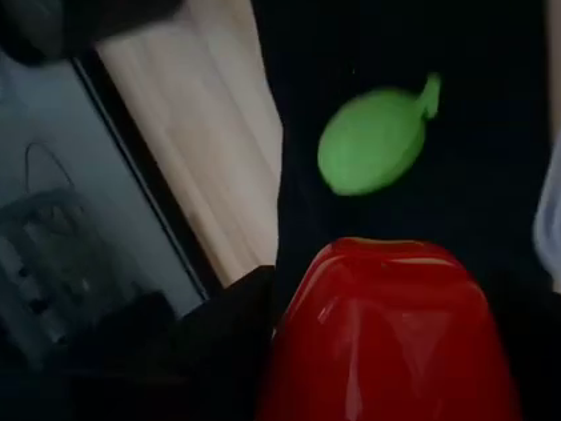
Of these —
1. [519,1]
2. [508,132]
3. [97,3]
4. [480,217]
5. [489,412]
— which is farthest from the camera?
[97,3]

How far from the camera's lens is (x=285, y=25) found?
0.25 metres

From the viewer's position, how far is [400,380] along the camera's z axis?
0.07 metres

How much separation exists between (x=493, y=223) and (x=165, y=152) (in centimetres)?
28.7

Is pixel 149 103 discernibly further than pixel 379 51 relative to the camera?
Yes

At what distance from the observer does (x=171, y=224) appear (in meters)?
0.42

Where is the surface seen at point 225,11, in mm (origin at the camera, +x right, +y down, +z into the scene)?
(-35, -132, 295)

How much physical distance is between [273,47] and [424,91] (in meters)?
0.10

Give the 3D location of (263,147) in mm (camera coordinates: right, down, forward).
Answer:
(-11, -46, 321)

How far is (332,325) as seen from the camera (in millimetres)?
78

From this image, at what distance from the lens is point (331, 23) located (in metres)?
0.24

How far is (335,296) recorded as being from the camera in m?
0.08

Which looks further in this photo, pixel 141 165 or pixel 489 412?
pixel 141 165

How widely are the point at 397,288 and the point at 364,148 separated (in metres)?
0.15

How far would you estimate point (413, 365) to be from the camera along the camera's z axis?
0.07m

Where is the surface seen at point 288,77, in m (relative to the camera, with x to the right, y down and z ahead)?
(0.006, -0.080, 0.262)

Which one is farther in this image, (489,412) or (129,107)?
(129,107)

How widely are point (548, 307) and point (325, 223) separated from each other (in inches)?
8.29

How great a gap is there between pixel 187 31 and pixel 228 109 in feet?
0.20

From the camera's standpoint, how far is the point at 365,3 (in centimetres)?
22.3

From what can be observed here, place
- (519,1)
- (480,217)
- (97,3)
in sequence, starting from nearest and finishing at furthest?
1. (519,1)
2. (480,217)
3. (97,3)

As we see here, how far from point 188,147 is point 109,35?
0.10m

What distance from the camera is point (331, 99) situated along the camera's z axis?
0.831 feet
